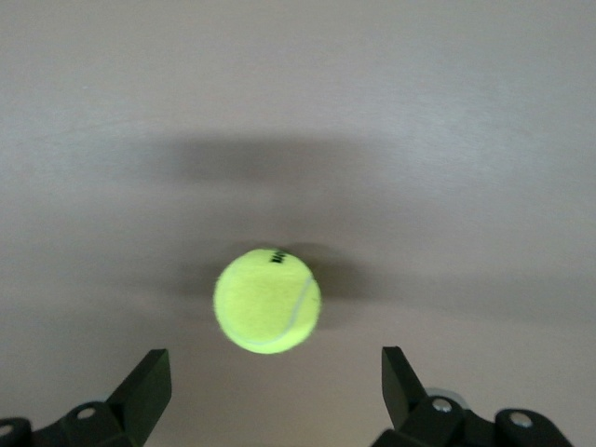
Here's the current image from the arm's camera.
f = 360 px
**how far r the fingers from the tennis ball @ x=267, y=293
(a) 3.3 cm
(b) 1.1 cm
(c) 1.9 cm
(d) 5.7 cm**
d

